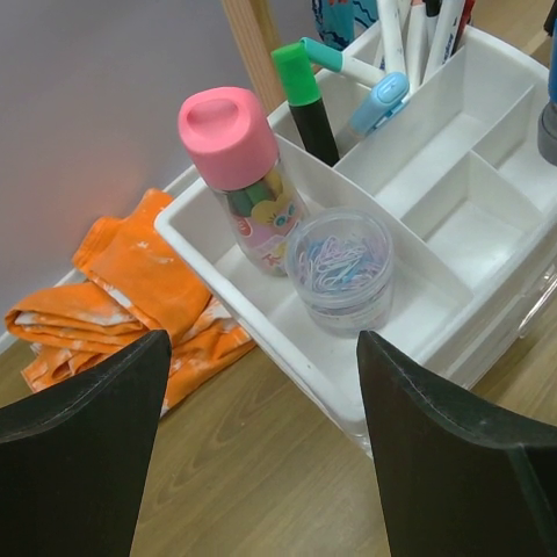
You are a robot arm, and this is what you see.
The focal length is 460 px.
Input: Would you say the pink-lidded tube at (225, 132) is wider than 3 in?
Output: Nope
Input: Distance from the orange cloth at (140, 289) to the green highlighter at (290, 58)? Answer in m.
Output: Roughly 0.314 m.
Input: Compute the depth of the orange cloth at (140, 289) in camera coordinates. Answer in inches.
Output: Estimated at 19.5 in.
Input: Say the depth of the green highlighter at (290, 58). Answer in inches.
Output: Roughly 10.3 in from the viewpoint.
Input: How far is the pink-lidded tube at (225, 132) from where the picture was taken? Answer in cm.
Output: I'd say 20.8 cm.
